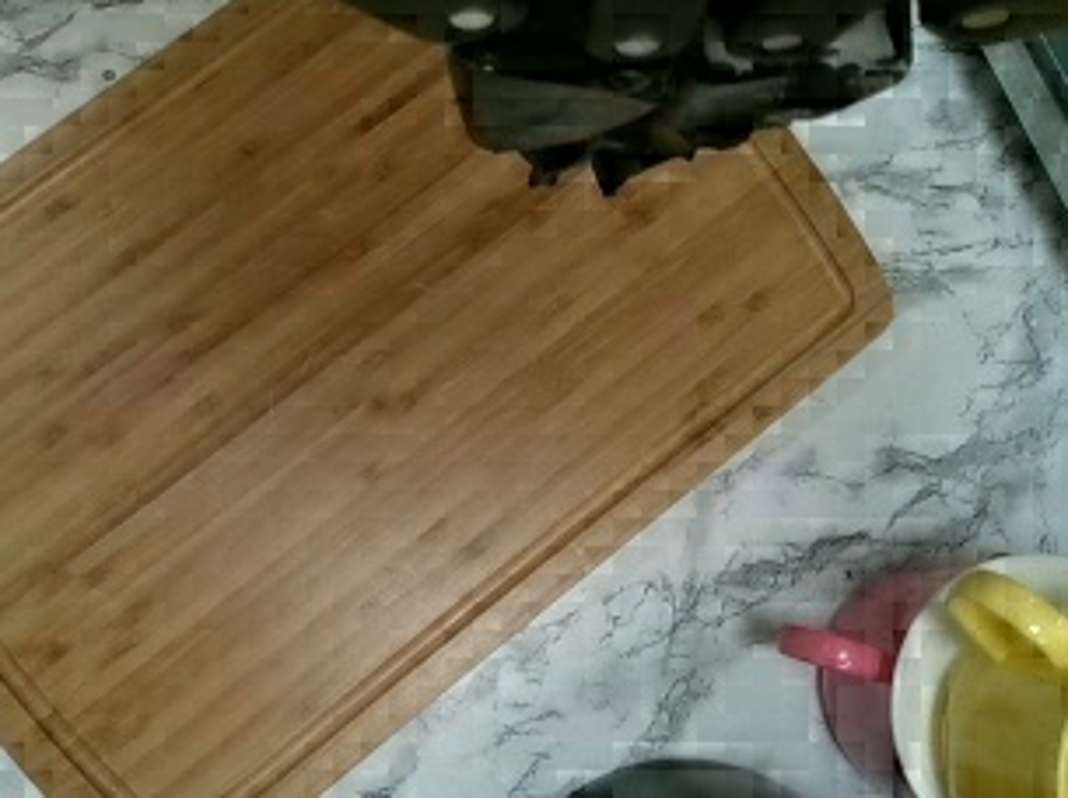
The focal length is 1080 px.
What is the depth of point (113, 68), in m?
0.51
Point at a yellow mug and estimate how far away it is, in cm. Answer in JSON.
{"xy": [1017, 694], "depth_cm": 32.9}
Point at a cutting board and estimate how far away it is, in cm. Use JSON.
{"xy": [334, 414], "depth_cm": 45.8}
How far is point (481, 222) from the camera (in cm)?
47.2
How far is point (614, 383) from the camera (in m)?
0.46
